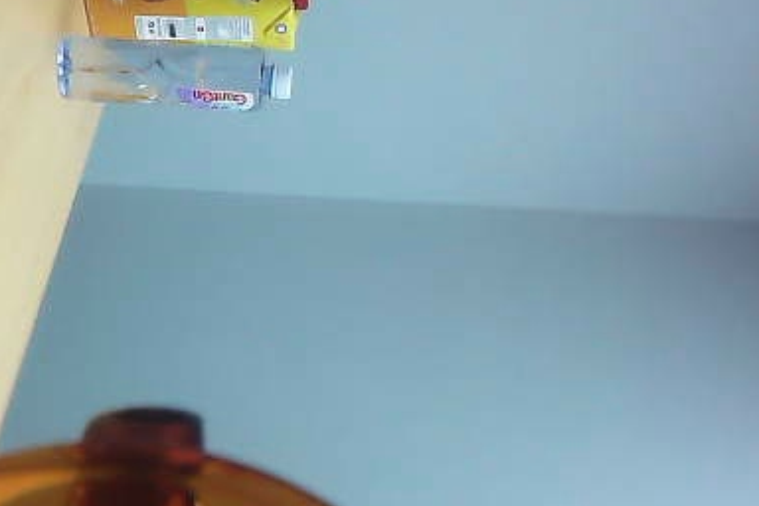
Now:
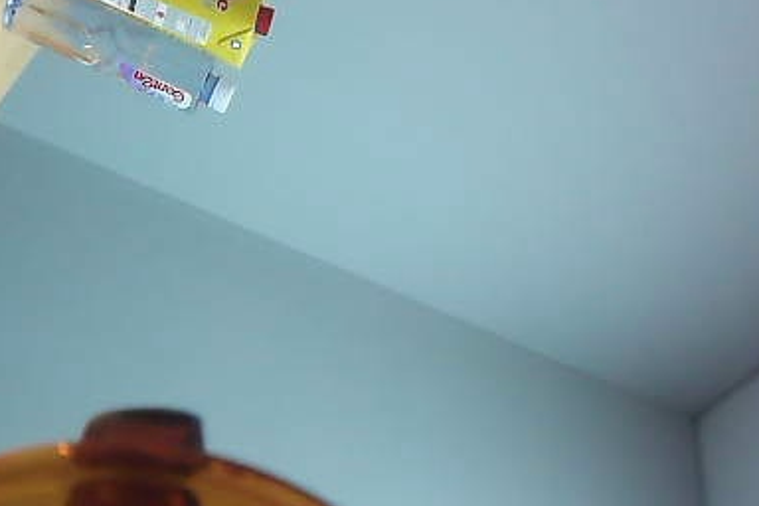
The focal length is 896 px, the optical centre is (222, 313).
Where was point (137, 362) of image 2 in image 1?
[301, 363]
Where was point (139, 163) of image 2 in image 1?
[241, 174]
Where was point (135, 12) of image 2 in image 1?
[177, 37]
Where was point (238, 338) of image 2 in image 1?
[392, 309]
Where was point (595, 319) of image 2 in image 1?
out of view
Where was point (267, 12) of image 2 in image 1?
out of view
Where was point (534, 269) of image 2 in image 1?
[679, 136]
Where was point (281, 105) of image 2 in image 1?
[358, 69]
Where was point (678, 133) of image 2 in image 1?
out of view
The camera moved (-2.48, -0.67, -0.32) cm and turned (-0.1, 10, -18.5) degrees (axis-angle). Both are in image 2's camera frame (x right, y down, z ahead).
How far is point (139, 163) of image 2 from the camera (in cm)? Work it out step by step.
Same point in image 1: (241, 174)
Lens distortion: small
Without the rotation = (241, 174) rotated by (0.1, -10, 18.5) degrees = (130, 160)
Shift in x = 130 - 139 = -9 px, too small to triangulate
Depth by eye ≈ 266.6 cm
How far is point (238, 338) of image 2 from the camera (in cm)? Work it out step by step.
Same point in image 1: (392, 309)
Lens distortion: small
Without the rotation = (392, 309) rotated by (0.1, -10, 18.5) degrees = (229, 336)
Shift in x = 229 - 238 = -9 px, too small to triangulate
Depth by eye ≈ 248.4 cm
